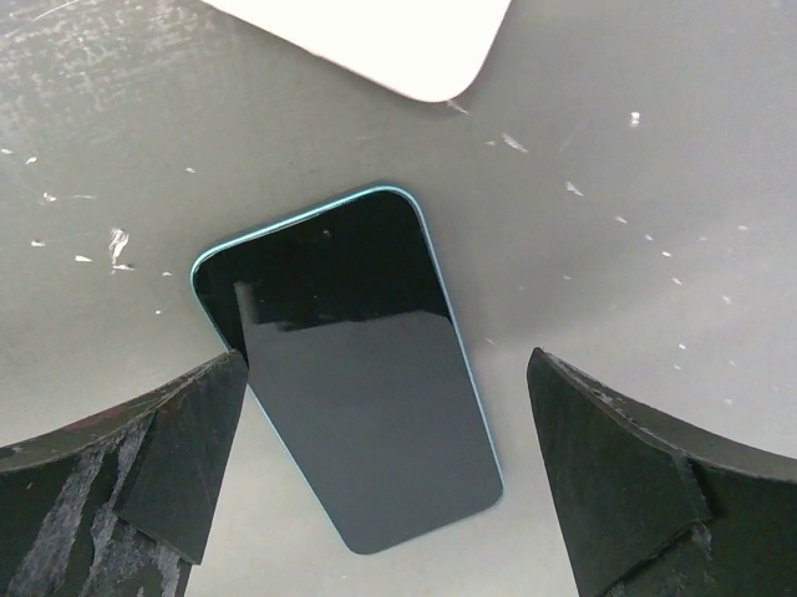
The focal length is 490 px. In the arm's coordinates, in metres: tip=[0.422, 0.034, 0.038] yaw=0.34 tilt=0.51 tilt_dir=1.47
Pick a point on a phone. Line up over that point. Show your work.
Phone: pixel (330, 299)
Going straight down, the gripper lands at: (376, 346)
Error right in the image ≈ -0.015 m
Error up in the image ≈ 0.018 m
Image right, in the arm's axes = (cos(yaw), sin(yaw)) = (cos(0.34), sin(0.34)) = (0.943, 0.333)
Image up, in the arm's axes = (-sin(yaw), cos(yaw)) = (-0.333, 0.943)
Move = error right × image right + error up × image up = -0.015 × (0.943, 0.333) + 0.018 × (-0.333, 0.943) = (-0.020, 0.012) m
New position = tip + move = (0.422, 0.034) + (-0.020, 0.012) = (0.402, 0.046) m
Distance to move = √((-0.020)² + 0.012²) = 0.023 m
Lined up to begin with (within 0.02 m)? 0.023 ≥ 0.02, so no
